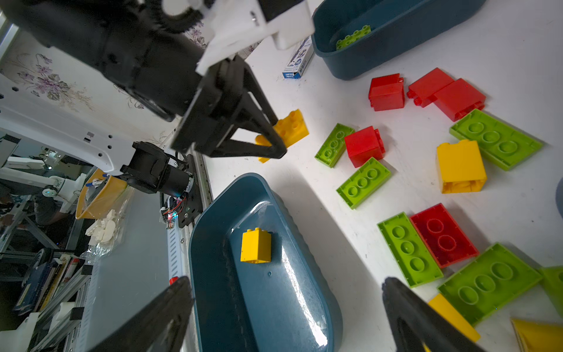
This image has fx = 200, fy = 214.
Measure longest side of the yellow lego @ (x=462, y=175). Answer in millimetres.
48
Between the yellow lego @ (x=462, y=175) and the yellow brick @ (x=290, y=127), how far is it? Answer in millimetres.
171
